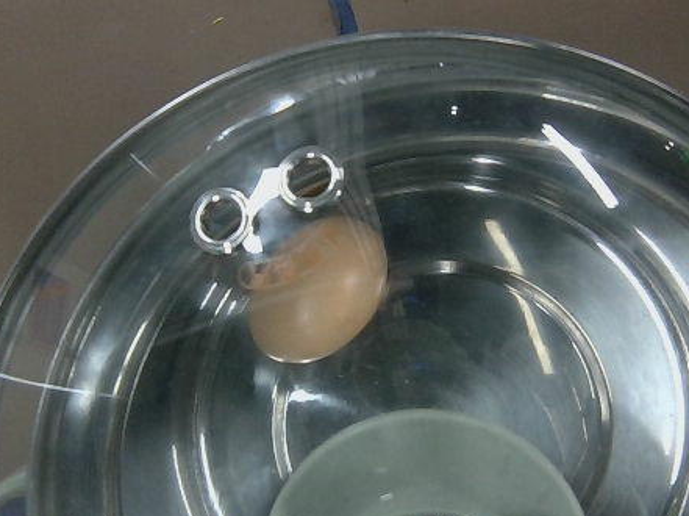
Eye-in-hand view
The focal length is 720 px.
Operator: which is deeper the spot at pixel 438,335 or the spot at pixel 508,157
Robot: the spot at pixel 438,335
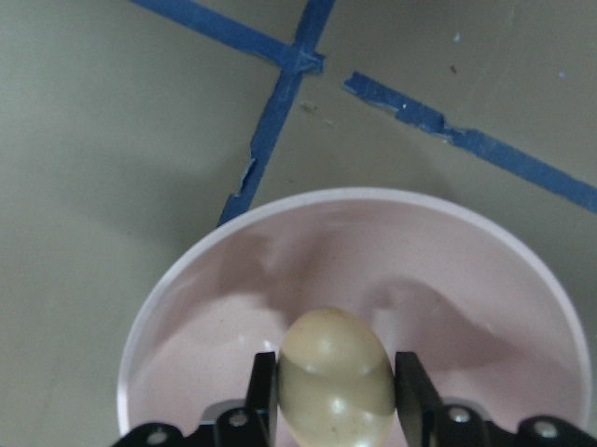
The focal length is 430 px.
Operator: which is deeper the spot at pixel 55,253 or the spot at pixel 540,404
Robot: the spot at pixel 55,253
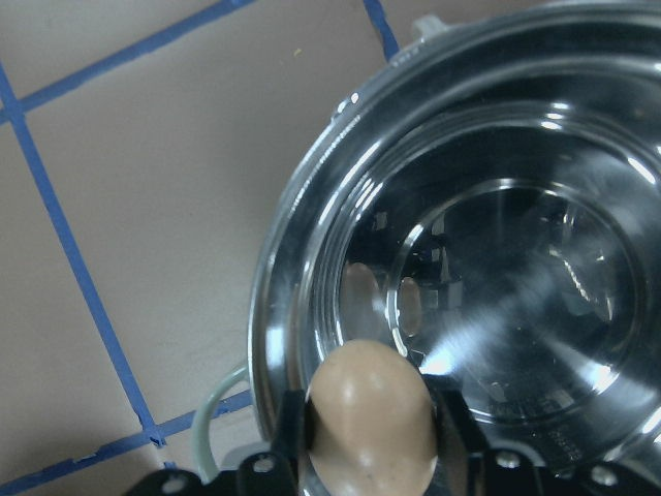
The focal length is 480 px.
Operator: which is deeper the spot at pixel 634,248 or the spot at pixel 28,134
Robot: the spot at pixel 28,134
